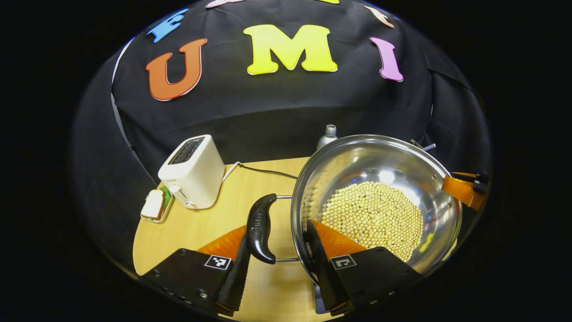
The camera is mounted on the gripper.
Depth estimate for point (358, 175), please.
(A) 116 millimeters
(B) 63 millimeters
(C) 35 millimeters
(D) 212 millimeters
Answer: (D)
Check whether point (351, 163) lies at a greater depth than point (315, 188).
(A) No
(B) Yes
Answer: (B)
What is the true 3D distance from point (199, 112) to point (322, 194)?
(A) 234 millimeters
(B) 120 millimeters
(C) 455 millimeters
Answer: (C)
